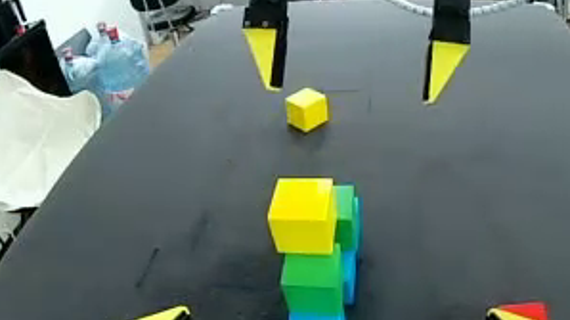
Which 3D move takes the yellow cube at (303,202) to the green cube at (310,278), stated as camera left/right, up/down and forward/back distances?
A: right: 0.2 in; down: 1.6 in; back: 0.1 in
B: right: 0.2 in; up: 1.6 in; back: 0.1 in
A

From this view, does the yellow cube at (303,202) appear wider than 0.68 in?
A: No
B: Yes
B

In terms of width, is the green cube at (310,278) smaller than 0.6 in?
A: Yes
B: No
B

